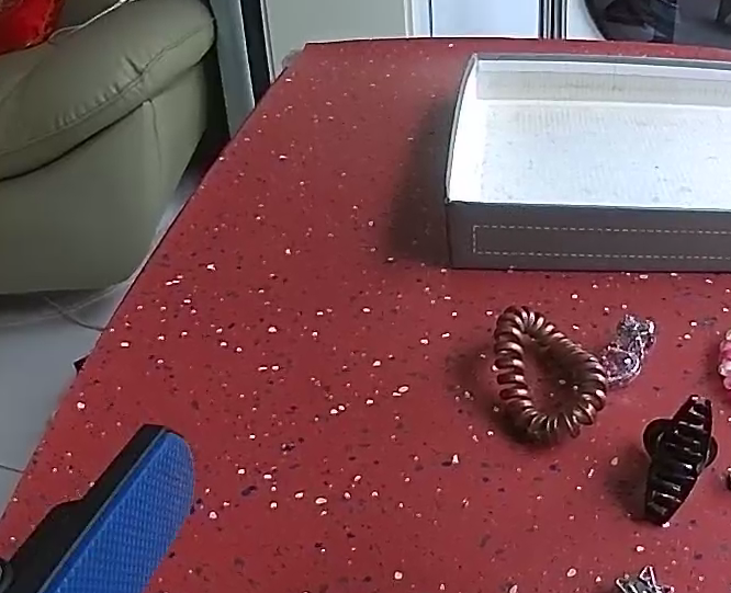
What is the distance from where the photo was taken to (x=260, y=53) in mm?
1169

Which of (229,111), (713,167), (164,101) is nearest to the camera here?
(713,167)

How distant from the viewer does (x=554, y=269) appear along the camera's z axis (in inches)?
12.20

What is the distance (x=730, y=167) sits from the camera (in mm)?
360

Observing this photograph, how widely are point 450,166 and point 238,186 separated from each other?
0.495 ft

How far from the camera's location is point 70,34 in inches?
39.92

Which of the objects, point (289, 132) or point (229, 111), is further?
point (229, 111)

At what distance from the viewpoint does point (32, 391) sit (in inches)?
42.68

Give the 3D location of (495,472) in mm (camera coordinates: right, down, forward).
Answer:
(44, 62, 227)

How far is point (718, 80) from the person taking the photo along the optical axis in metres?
0.424

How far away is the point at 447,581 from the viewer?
197 mm

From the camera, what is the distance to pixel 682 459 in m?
0.197

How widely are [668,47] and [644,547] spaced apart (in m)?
0.518

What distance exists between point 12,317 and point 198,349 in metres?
1.143

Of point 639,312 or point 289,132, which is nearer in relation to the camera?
point 639,312

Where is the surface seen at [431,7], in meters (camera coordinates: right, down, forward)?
(0.129, -0.614, 1.344)

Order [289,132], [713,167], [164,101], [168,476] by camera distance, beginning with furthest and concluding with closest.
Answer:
[164,101] > [289,132] > [713,167] > [168,476]

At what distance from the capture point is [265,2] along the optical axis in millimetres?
1099

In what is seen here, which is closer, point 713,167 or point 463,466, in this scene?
point 463,466

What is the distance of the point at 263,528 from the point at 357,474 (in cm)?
3.9

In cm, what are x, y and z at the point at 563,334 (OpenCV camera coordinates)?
(7.8, 1.6, 26.2)

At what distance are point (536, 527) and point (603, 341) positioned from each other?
0.095 meters

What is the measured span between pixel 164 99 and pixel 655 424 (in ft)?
3.115
